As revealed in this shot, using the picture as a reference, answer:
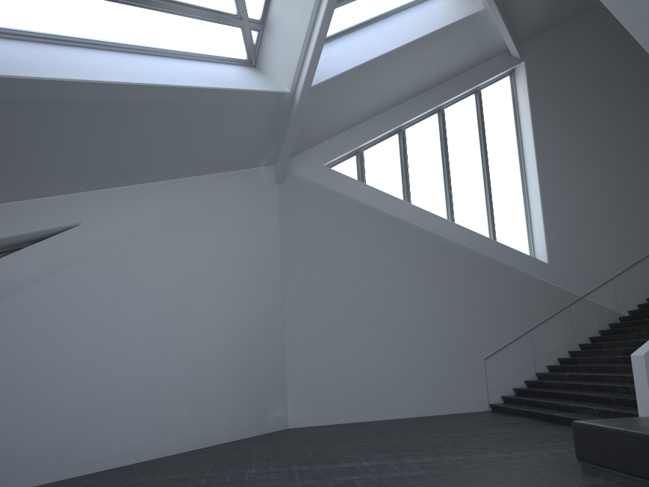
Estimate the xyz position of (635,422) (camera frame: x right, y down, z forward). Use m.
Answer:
(3.40, 1.95, 7.30)

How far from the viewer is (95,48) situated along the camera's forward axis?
1000 centimetres

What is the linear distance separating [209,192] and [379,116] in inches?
229

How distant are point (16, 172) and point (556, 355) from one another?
14.0m

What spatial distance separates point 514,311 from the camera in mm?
17345

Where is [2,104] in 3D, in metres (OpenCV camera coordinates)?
(-3.88, -1.67, 7.90)

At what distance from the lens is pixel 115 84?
366 inches

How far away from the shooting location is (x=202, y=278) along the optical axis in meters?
12.4

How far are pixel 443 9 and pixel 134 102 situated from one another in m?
9.35

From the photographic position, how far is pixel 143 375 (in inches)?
418

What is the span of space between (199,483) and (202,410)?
3825 mm

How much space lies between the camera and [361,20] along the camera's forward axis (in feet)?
50.9

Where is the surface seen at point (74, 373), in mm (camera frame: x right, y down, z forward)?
(-3559, 1843, 9358)

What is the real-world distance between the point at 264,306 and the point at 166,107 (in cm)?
524

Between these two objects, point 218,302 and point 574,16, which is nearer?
point 218,302

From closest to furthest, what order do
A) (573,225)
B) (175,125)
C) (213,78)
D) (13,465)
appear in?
(13,465), (175,125), (213,78), (573,225)

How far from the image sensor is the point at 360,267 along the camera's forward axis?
1593 cm

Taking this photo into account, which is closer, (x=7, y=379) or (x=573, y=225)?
(x=7, y=379)

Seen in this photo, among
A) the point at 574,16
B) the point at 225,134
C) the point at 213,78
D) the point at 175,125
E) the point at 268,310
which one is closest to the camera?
the point at 175,125

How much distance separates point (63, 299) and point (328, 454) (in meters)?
4.57

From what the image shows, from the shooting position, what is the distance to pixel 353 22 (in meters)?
15.4

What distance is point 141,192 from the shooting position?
37.3 ft

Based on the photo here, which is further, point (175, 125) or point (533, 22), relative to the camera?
point (533, 22)
